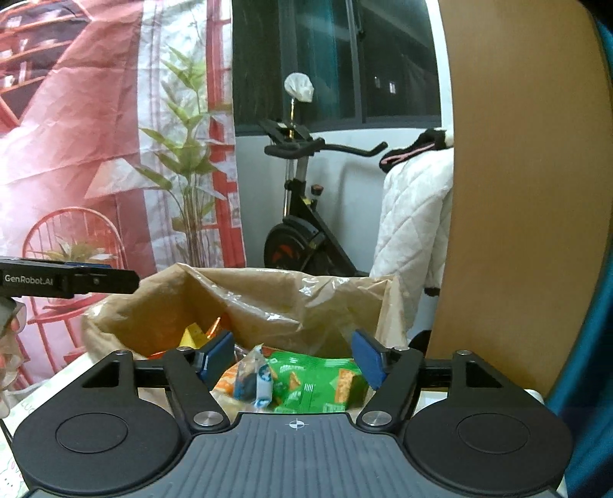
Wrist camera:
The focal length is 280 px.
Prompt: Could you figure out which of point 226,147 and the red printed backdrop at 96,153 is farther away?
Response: Probably point 226,147.

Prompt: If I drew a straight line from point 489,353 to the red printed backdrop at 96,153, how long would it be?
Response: Straight line: 1310 millimeters.

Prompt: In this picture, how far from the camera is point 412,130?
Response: Maybe 1116 millimeters.

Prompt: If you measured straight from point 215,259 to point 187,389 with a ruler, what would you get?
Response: Close to 1210 millimeters.

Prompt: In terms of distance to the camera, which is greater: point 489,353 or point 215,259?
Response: My answer is point 215,259.

